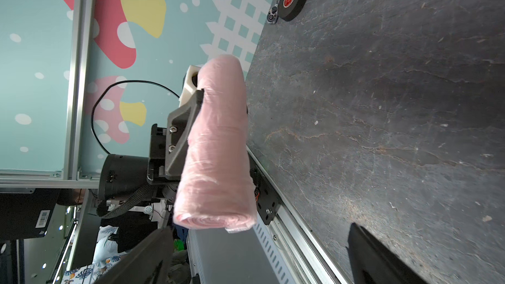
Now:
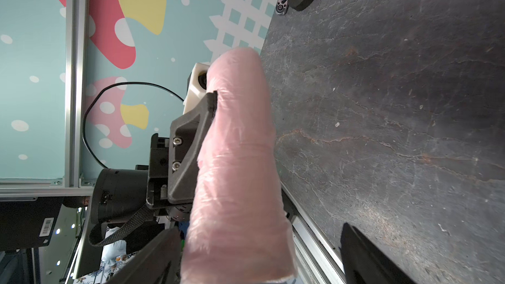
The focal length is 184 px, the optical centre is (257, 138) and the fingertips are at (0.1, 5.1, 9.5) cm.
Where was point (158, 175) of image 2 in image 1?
[157, 156]
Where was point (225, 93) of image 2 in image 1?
[209, 91]
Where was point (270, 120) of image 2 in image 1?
[243, 111]
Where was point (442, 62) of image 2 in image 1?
[395, 70]
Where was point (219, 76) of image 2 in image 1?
[206, 77]
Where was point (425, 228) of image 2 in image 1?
[380, 207]
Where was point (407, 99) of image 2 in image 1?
[370, 101]
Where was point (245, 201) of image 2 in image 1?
[218, 162]
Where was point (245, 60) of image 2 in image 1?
[226, 65]
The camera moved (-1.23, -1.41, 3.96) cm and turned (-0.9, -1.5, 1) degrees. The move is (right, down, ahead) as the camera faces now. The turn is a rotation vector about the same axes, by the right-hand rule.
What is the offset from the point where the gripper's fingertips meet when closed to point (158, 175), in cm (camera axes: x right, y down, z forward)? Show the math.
Same point in image 1: (157, 156)
Lens distortion: small
Corrected for the turn = (157, 156) rotated by (0.9, 1.5, -1) degrees = (164, 155)
Disparity in y = 155 - 175 = -20 px
Pixels from centre = 155 - 138 = 17 px
Depth = (focal length * move down - pixels from centre * move ahead) / disparity = (184 * (-1.41) - 17 * 3.96) / (-20) = (-259.44 - 67.32) / (-20) = -326.76 / (-20) = 16.3 cm
Right of the camera ≈ -8.8 cm
Down from the camera ≈ 3.0 cm
From the fingertips = (right, down, depth) - fingertips = (-8.8, 3.0, 16.3) - (0.1, 5.1, 9.5) = (-8.9, -2.1, 6.8) cm
Would the fingertips close on that exact spot? no
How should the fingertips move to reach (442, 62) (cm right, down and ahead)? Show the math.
Same point in image 1: (395, 70)
Lens distortion: small
Corrected for the turn = (395, 70) rotated by (0.9, 1.5, -1) degrees = (402, 63)
Disparity in x = 402 - 442 = -40 px
Pixels from centre = 402 - 257 = 145 px
Depth = (focal length * move right - pixels from centre * move ahead) / disparity = (184 * (-1.23) - 145 * 3.96) / (-40) = (-226.32 - 574.2) / (-40) = -800.52 / (-40) = 20.0 cm
Right of the camera ≈ 20.2 cm
Down from the camera ≈ -7.7 cm
From the fingertips = (right, down, depth) - fingertips = (20.2, -7.7, 20.0) - (0.1, 5.1, 9.5) = (20.1, -12.8, 10.5) cm
Would the fingertips close on that exact spot? no
